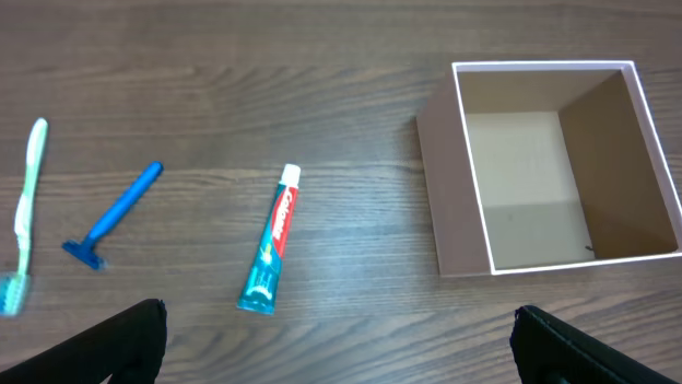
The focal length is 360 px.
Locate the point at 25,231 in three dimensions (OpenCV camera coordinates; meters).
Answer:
(-0.297, 0.037, 0.330)

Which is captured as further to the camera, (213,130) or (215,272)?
(213,130)

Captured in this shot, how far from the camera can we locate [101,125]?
1.213 ft

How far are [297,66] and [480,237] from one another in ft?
0.911

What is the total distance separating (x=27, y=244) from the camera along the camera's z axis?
0.328 meters

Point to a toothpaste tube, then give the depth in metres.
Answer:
(272, 240), 0.342 metres

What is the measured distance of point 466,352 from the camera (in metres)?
0.352

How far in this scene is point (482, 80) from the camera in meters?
0.346

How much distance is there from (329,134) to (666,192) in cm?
32.0

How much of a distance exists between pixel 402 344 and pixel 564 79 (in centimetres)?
31.2

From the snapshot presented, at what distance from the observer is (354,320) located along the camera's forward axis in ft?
1.140

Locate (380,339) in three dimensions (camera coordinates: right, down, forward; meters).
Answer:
(0.039, 0.144, 0.346)

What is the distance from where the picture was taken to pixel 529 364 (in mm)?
87

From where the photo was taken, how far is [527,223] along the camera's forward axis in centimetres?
39.4

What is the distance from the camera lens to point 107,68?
0.387 m

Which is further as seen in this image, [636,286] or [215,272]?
[636,286]

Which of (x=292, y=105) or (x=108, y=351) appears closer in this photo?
(x=108, y=351)

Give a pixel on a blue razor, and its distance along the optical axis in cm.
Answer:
[112,213], 33.4 cm

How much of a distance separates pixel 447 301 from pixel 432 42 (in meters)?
0.312

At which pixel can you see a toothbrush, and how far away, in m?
(26, 202), 0.337 m
